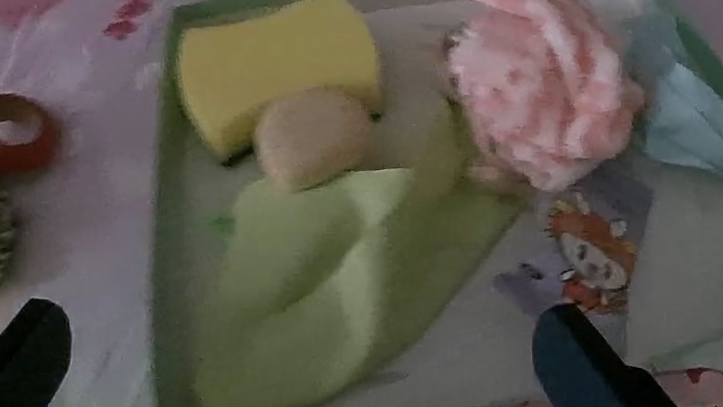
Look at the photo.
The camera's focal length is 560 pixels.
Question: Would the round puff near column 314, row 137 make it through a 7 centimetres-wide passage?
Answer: Yes.

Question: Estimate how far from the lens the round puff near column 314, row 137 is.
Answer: 22.9 centimetres.

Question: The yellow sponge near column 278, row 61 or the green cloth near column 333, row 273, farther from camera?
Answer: The yellow sponge.

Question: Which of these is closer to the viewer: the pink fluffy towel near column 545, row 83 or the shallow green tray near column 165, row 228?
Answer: The pink fluffy towel.

